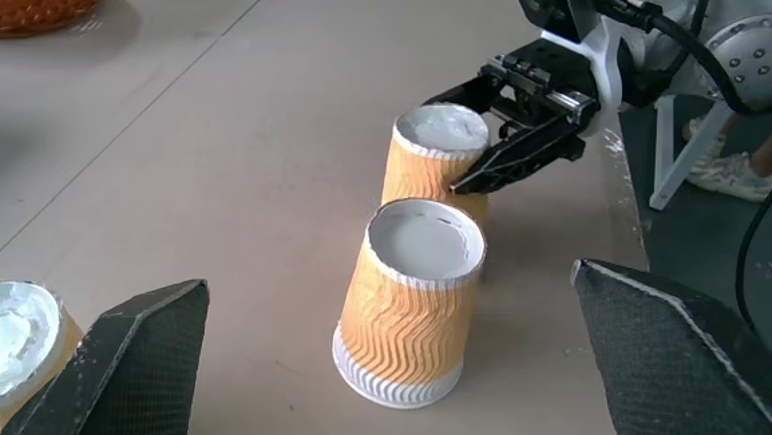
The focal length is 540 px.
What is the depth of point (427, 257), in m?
0.222
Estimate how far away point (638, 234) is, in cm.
35.4
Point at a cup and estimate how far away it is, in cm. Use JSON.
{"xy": [399, 343], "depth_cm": 23.2}
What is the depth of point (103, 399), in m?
0.062
